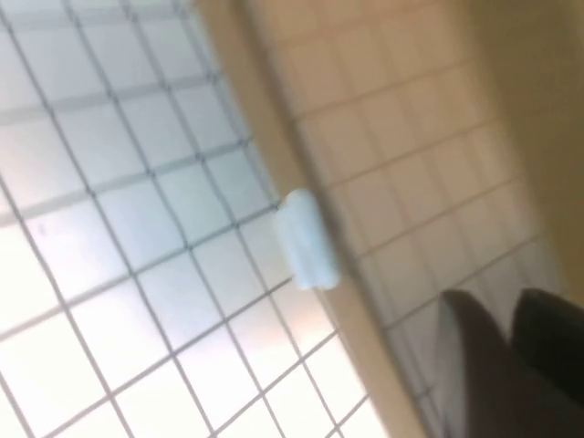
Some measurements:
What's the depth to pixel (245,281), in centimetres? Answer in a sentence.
The distance from the camera to pixel (245,281) is 35.7 centimetres.
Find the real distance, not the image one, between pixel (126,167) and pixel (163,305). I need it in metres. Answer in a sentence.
The actual distance between pixel (126,167) and pixel (163,305) is close to 0.085 metres.
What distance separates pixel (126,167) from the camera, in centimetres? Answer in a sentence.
The distance between the lens and pixel (126,167) is 32.8 centimetres.
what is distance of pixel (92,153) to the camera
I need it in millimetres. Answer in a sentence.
The distance from the camera to pixel (92,153) is 314 millimetres.
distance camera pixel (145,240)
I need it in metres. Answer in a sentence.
The camera is separated from pixel (145,240) by 0.320 metres.
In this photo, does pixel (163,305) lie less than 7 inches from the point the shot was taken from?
no
